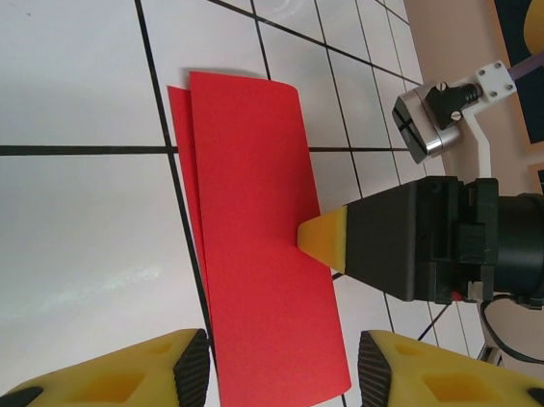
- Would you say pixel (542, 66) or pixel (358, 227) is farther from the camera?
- Pixel (542, 66)
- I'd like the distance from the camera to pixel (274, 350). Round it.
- Around 22 cm
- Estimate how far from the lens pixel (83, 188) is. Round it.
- Around 16 cm
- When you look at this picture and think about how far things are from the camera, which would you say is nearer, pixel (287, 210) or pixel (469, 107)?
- Pixel (469, 107)
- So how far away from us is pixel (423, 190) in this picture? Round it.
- Around 19 cm
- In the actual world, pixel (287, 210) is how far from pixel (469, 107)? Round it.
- Around 12 cm
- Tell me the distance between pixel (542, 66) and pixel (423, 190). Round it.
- Around 52 cm
